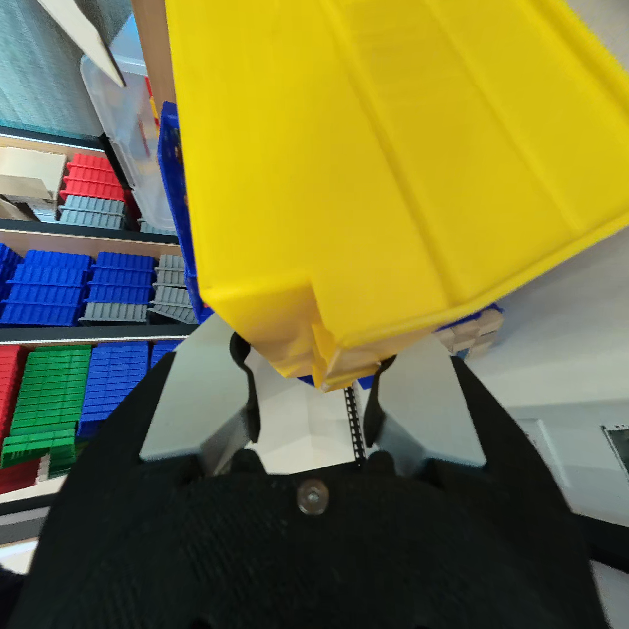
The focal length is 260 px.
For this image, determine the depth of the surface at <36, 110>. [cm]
Its depth is about 132.4 cm.
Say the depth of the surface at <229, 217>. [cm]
The camera is 6.2 cm from the surface at <229, 217>.
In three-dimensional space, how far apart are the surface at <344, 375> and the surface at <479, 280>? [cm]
~6.6 cm
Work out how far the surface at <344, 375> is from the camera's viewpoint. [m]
Estimated at 0.109 m.
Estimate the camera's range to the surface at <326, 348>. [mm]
Estimated at 77 mm.
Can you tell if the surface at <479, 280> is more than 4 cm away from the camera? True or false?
true
